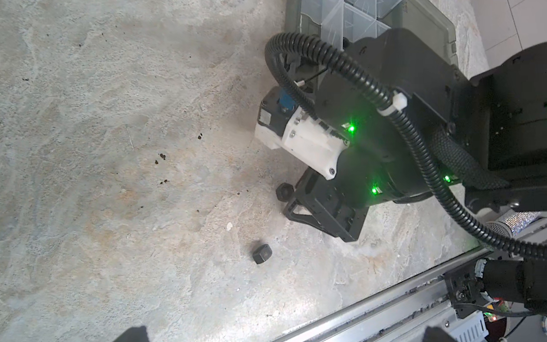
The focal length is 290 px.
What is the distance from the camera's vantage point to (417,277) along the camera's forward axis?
17.47 inches

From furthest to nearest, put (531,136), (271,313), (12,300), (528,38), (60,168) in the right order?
1. (528,38)
2. (271,313)
3. (60,168)
4. (12,300)
5. (531,136)

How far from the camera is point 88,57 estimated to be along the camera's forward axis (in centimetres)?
30.8

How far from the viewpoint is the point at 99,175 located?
0.292m

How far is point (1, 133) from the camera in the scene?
0.266 metres

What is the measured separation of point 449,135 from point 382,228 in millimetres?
285

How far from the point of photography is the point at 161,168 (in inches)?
12.46

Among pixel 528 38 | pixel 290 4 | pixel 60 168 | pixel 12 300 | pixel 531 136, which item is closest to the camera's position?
pixel 531 136

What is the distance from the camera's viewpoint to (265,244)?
13.22 inches

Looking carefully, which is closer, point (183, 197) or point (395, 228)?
point (183, 197)

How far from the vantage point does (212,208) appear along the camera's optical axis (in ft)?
1.084

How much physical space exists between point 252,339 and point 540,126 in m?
0.310

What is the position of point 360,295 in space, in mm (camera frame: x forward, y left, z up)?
(393, -120, -161)

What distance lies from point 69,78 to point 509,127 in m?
0.376

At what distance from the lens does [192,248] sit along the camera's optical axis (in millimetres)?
314

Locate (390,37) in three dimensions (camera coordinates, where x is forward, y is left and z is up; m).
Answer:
(0.187, -0.076, 0.081)

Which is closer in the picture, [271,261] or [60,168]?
[60,168]

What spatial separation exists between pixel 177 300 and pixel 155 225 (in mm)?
75

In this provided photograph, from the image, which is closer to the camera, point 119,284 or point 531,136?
point 531,136

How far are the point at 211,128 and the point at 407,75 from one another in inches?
9.37

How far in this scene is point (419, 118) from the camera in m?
0.171

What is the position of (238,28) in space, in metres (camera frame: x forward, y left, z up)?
(0.393, 0.047, 0.177)

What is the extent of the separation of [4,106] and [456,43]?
30.51 inches
